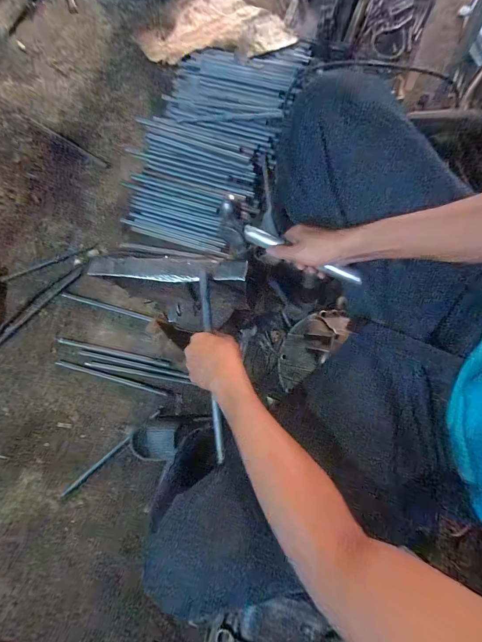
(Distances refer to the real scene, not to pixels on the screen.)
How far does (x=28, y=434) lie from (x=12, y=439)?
0.146ft

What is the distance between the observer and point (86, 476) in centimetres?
79.1

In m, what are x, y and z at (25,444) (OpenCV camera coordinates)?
(-0.597, 0.344, 0.803)

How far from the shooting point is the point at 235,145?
0.878 meters

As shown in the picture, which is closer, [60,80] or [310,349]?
[310,349]

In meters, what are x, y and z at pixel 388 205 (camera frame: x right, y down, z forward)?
(0.513, -0.402, 0.999)

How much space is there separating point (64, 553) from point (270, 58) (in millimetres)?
1571

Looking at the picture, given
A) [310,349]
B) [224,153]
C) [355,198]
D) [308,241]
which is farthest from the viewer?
[355,198]

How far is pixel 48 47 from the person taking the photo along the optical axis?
1080 millimetres

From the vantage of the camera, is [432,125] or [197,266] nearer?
[197,266]

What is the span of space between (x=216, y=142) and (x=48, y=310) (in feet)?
2.373

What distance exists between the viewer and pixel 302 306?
80.2cm

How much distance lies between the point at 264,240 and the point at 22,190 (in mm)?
955

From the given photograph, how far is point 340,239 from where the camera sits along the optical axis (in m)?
0.394

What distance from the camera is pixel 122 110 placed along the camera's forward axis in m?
1.016

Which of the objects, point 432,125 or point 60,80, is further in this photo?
point 60,80

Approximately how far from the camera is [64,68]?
1.063 metres

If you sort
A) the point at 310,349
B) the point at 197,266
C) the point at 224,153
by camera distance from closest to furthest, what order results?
the point at 197,266, the point at 310,349, the point at 224,153

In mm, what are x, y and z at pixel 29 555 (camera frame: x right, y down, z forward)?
(-542, 603, 744)

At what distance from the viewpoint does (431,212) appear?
0.344 m

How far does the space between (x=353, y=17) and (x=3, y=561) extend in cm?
196.0

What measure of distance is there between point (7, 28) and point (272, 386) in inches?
64.35

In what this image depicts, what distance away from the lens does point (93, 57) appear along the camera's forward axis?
3.533ft
